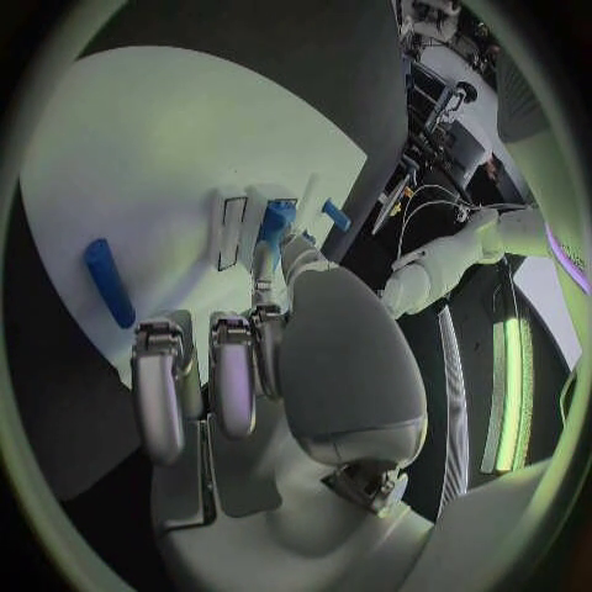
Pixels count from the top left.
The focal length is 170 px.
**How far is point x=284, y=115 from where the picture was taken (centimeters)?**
The distance between the lens and point x=284, y=115 is 9.6 cm.

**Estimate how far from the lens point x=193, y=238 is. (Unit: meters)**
The estimated depth of point x=193, y=238 from the camera is 0.107 m.

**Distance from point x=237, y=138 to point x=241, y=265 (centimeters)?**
In the real scene, point x=241, y=265 and point x=237, y=138 are separated by 10.8 cm, point to point.

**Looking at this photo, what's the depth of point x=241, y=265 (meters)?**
The depth of point x=241, y=265 is 0.176 m.

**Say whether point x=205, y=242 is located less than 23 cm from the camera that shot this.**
Yes

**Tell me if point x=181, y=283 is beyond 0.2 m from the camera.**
No

